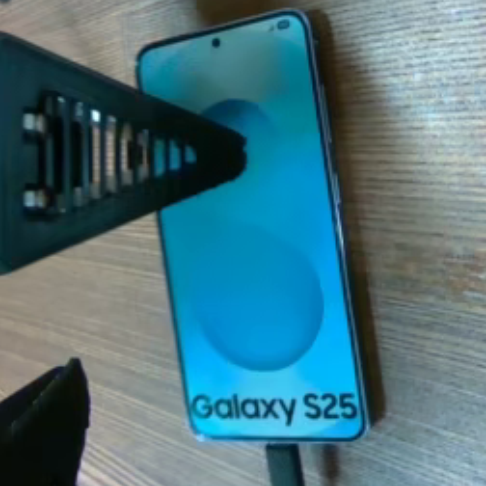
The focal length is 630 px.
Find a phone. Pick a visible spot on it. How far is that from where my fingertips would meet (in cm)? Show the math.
Where the fingertips would meet: pixel (313, 399), depth ≈ 9.5 cm
Phone: pixel (253, 249), depth ≈ 21.8 cm
Ahead = object depth − fingertip depth = 21.8 − 9.5 = 12.3 cm
Right of the fingertips ≈ -2.1 cm
Down from the fingertips ≈ -0.7 cm
Straight-line distance = √(ahead² + right² + down²) = √(12.3² + (-2.1)² + (-0.7)²) = 12.5 cm
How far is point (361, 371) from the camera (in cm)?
20.7
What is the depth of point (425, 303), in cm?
19.4
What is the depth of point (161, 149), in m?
0.20
